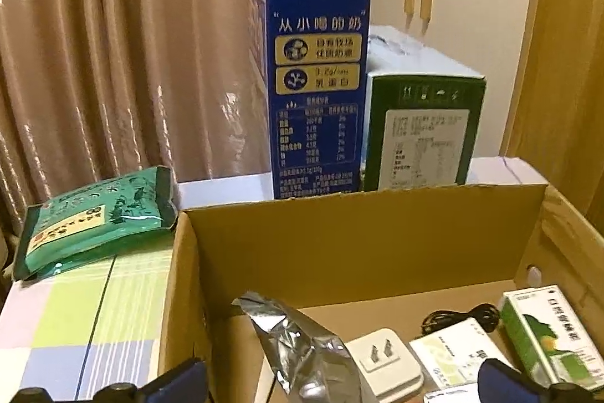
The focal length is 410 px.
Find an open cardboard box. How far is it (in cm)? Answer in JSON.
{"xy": [364, 235], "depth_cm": 35.0}
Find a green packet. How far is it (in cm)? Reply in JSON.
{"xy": [96, 221], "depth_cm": 40.8}
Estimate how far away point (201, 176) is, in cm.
137.2
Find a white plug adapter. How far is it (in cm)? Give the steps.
Pixel: (384, 362)
Edge pixels: (370, 333), (406, 395)
Apparent size = √((406 - 370)² + (395 - 333)²) = 72 px
Actual size ≈ 6.0 cm
Depth = focal length · actual size / apparent size = 410 · 6.0 / 72 = 34.2 cm
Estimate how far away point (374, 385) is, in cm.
30.7
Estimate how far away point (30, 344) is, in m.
0.331
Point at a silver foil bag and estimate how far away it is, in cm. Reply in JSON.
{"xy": [315, 373], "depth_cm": 24.6}
